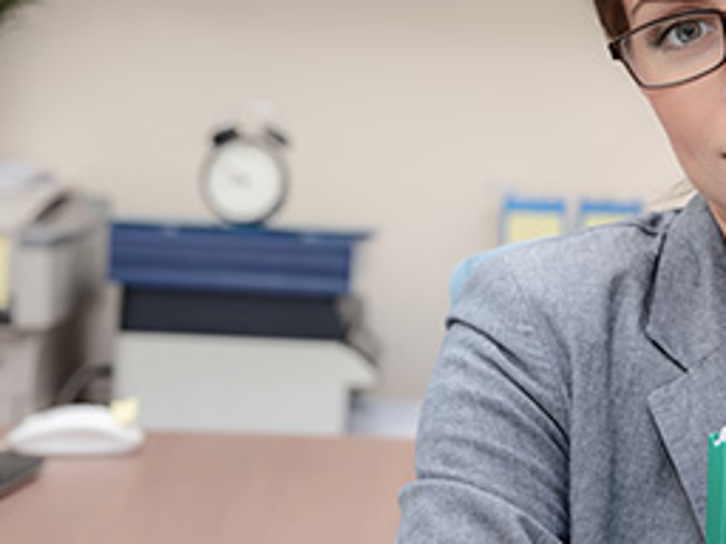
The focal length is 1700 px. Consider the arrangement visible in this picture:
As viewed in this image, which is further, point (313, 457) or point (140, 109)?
point (140, 109)

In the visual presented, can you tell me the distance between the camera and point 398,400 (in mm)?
2473

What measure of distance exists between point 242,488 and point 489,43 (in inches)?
47.7

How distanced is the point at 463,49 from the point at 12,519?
4.44 feet

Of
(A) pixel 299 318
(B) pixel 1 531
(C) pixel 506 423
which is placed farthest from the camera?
(A) pixel 299 318

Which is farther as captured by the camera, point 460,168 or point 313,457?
point 460,168

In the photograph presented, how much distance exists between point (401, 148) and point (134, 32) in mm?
435

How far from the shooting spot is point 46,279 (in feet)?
7.12

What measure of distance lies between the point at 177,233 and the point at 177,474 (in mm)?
723

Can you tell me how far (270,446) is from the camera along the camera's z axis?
166 cm

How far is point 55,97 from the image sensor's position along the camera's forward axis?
2.59 metres

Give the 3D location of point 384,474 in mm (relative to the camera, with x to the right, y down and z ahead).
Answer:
(20, 185, 1560)

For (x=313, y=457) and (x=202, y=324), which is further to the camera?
(x=202, y=324)

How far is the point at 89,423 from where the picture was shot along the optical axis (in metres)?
1.58

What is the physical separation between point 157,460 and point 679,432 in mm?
696

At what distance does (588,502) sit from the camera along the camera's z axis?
995mm

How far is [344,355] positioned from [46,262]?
39 centimetres

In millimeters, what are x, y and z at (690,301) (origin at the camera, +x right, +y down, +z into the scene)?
(206, 19, 1062)

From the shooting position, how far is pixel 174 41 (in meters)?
2.58

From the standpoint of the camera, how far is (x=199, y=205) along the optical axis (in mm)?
2600

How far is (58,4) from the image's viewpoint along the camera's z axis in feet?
8.46

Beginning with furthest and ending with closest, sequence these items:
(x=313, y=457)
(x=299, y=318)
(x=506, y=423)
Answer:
1. (x=299, y=318)
2. (x=313, y=457)
3. (x=506, y=423)

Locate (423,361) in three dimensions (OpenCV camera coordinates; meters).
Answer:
(0.09, 0.14, 2.60)
